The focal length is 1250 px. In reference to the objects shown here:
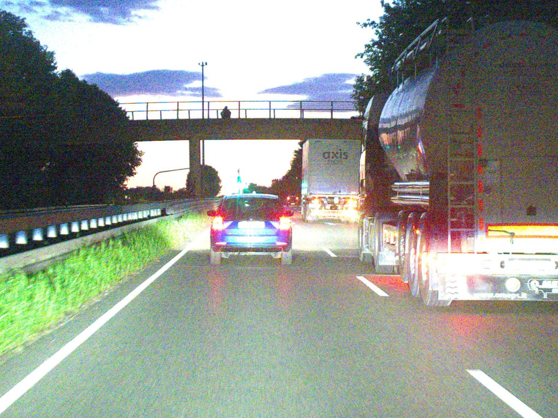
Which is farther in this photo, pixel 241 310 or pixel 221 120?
pixel 221 120

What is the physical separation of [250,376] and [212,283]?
9.44 meters

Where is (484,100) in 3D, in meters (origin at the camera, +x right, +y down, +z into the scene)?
(2.55, -1.34, 15.52)

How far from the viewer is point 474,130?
15.8 metres

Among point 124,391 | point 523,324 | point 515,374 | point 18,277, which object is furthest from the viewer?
point 523,324

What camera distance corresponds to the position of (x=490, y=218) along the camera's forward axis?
1533cm

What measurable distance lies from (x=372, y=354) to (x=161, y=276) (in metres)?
9.94

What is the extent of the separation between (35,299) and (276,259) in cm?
1393

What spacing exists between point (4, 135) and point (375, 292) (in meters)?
59.8

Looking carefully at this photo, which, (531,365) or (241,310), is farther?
(241,310)

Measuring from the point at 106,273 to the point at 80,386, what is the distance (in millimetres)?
8209

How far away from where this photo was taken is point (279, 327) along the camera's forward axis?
13559 mm

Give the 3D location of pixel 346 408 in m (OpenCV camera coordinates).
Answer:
(0.47, 1.37, 8.64)

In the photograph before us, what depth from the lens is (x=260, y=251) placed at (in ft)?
79.4

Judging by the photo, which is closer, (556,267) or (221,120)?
(556,267)

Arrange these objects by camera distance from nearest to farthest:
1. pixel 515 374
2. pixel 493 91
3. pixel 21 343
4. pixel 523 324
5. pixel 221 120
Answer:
pixel 515 374 → pixel 21 343 → pixel 523 324 → pixel 493 91 → pixel 221 120

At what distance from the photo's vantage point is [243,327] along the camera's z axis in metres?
13.6

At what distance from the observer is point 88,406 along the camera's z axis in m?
8.56

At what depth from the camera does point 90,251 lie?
1849cm

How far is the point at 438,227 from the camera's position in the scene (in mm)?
16408

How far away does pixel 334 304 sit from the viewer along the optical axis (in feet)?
53.7

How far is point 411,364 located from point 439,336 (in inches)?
84.1

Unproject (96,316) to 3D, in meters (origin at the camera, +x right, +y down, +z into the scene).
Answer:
(-2.14, 1.25, 14.66)
